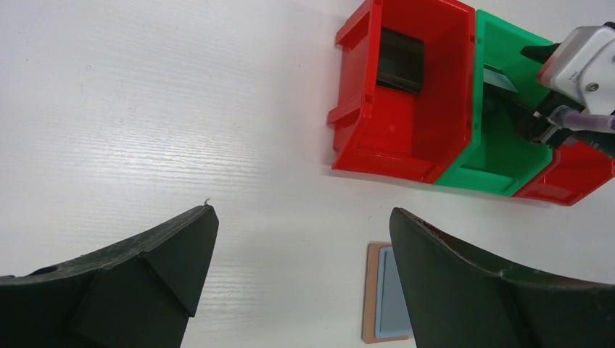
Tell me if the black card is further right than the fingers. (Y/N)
Y
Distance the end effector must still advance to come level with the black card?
around 24.3 centimeters
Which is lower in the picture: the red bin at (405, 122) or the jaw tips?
the jaw tips
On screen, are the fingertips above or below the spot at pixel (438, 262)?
above
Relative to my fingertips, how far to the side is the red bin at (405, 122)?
right 11.2 centimeters
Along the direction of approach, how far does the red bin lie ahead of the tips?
around 20.0 centimeters
